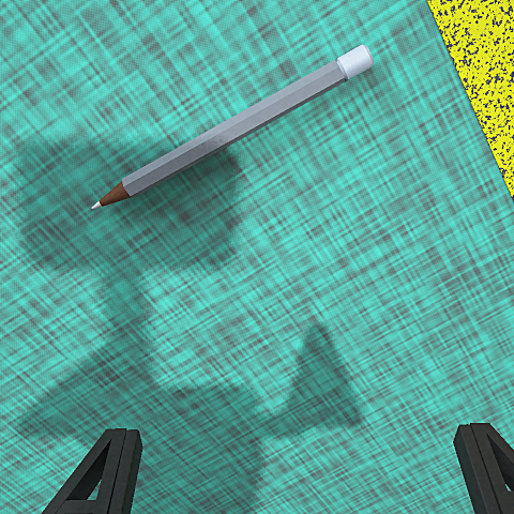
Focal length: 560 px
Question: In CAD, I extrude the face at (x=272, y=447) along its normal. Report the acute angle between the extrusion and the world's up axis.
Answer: Roughly 0°

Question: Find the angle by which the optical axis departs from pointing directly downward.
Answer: Roughly 26°

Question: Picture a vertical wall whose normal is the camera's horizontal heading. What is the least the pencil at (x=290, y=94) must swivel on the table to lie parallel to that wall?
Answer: Roughly 29°

